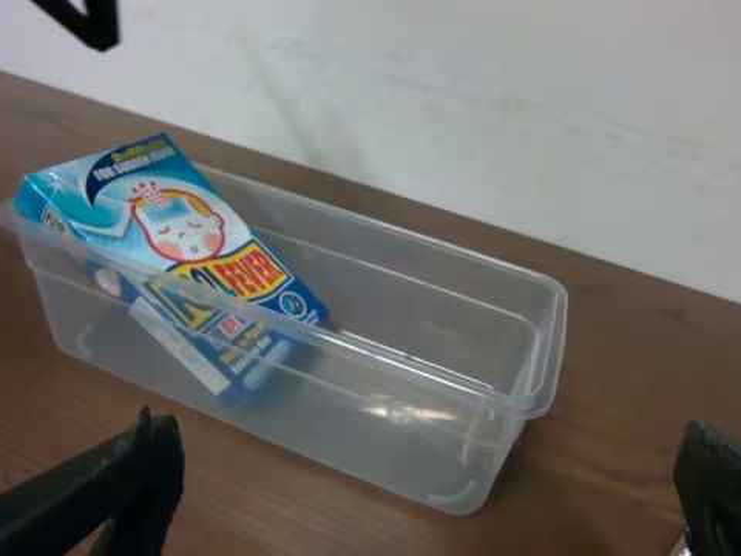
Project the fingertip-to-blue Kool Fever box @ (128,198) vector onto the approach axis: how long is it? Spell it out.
Twenty-three centimetres

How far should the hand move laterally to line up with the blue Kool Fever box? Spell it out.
Nineteen centimetres left

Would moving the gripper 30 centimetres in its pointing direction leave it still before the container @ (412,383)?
Nope

